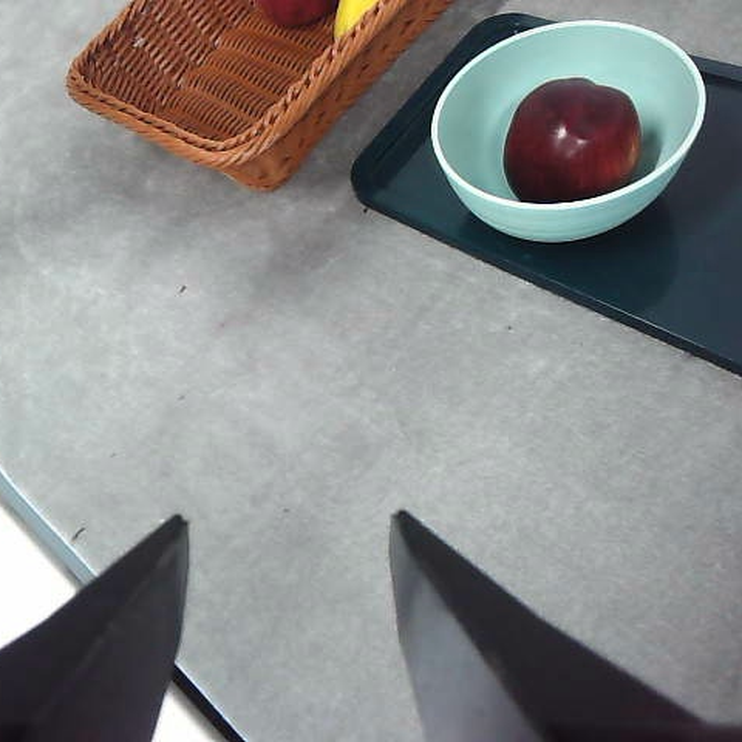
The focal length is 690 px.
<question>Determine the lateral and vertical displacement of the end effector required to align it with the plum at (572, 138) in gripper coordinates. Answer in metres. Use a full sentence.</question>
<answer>In the gripper's own frame, pointing the fingers straight at the plum at (572, 138) calls for a shift of 0.132 m to the right and 0.054 m up.</answer>
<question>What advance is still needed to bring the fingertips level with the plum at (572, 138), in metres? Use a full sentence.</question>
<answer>For the fingertips to be even with the plum at (572, 138), the arm must advance 0.236 m.</answer>
